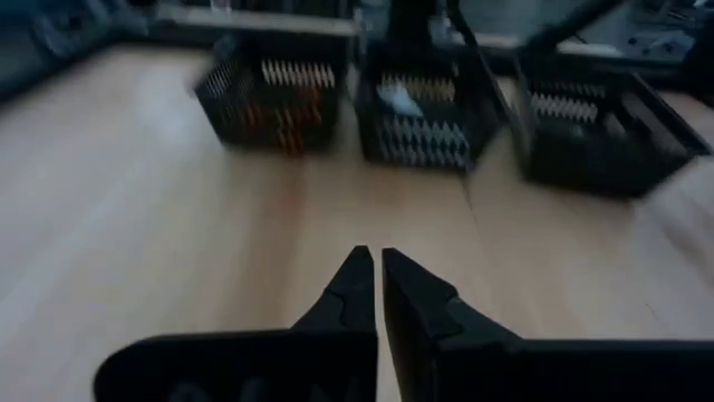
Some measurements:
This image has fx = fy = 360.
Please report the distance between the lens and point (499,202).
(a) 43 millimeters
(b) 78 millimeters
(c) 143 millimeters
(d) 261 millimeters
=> d
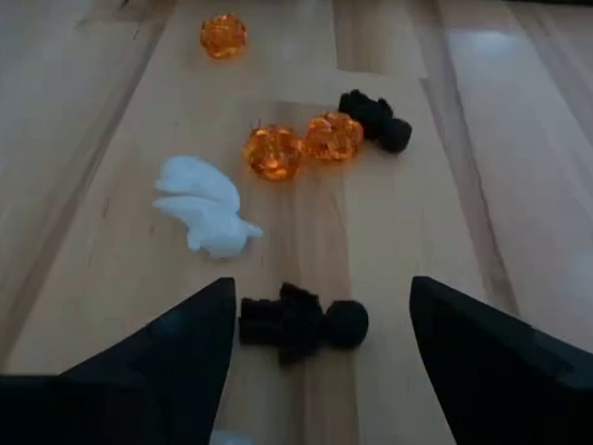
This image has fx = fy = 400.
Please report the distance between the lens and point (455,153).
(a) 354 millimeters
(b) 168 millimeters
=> b
